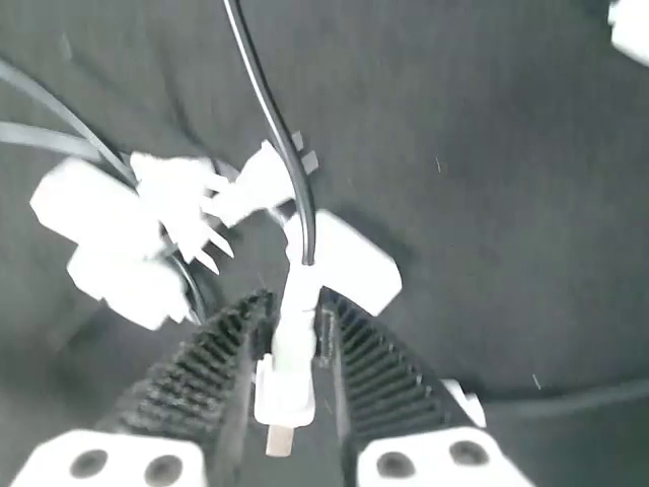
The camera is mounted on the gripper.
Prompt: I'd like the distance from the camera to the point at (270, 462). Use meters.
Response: 0.277 m

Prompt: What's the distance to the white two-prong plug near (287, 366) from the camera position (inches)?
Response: 4.9 in

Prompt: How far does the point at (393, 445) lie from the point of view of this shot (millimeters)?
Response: 76 mm

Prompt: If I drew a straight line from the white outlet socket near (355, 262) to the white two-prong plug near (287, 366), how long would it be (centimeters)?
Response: 9.5 cm

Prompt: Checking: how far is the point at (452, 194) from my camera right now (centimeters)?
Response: 21.9 cm

